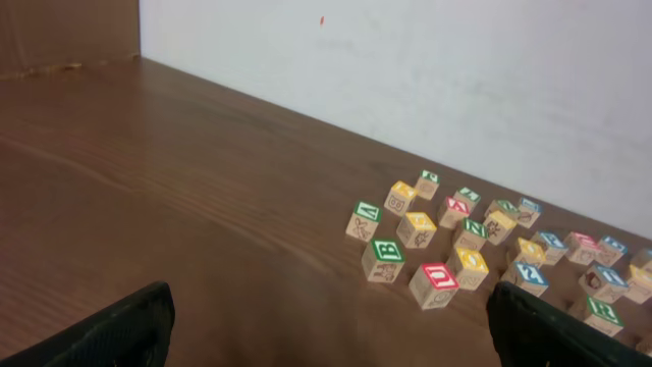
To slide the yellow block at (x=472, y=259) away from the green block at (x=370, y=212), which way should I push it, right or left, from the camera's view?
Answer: right
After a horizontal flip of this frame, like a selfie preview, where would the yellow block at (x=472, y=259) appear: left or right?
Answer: left
